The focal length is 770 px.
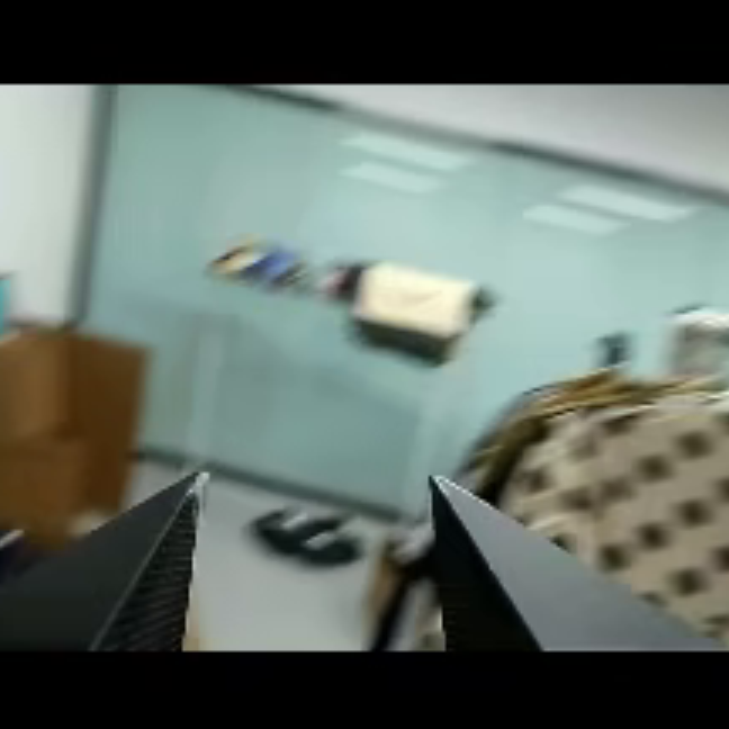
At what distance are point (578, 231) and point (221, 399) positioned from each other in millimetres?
1642

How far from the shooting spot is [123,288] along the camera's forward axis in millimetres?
3317

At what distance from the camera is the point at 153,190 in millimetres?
3247

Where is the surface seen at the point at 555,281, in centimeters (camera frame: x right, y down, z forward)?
(76.7, -33.2, 320.7)

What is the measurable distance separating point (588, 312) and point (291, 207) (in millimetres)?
1282

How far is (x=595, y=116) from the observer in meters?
3.120

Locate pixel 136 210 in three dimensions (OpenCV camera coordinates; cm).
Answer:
(-96.5, -65.2, 326.3)

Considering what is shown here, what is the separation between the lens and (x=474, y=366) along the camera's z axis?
3272 millimetres

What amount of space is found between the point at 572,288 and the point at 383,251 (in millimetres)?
776

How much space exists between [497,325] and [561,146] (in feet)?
2.395

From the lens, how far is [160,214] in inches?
128.30

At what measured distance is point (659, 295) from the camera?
3189 millimetres

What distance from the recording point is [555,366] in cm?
324.5

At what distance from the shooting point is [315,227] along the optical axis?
3.227 metres

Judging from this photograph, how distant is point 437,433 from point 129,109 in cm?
186.5

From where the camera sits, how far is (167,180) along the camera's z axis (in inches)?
127.48

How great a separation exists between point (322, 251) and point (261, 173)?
40.4 cm

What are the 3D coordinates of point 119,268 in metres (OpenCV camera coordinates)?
(-1.056, -0.417, 3.306)
